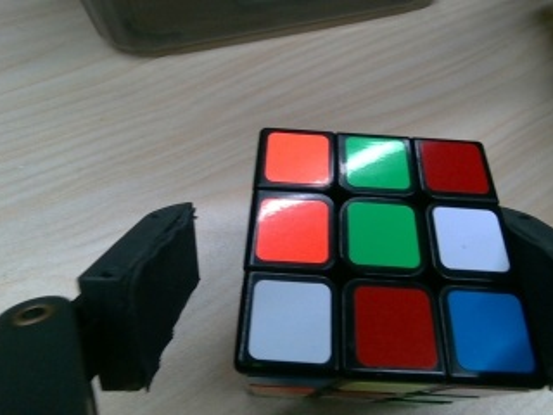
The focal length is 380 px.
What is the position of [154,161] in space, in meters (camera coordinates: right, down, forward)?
(-0.050, -0.019, 0.159)

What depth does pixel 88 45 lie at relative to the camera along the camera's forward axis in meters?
0.195

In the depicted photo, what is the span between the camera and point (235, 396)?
0.114m

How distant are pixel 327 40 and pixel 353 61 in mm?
20

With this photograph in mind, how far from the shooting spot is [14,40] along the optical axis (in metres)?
0.197

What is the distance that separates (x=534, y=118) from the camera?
0.171m

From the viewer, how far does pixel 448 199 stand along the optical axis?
0.074 meters

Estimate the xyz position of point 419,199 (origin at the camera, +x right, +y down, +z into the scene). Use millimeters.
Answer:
(29, -2, 74)

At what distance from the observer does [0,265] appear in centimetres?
13.6

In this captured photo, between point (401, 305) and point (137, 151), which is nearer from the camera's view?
point (401, 305)

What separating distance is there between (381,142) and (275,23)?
0.476ft

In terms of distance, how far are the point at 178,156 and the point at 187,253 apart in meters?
0.080

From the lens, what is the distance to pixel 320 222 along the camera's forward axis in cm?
7.0

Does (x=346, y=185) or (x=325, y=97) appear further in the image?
(x=325, y=97)

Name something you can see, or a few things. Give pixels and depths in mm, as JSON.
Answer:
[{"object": "wooden table", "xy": [64, 130], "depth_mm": 167}]

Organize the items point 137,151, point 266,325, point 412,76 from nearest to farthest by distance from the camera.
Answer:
point 266,325 → point 137,151 → point 412,76

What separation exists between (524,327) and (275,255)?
4.4 centimetres

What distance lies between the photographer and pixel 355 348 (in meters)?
0.058
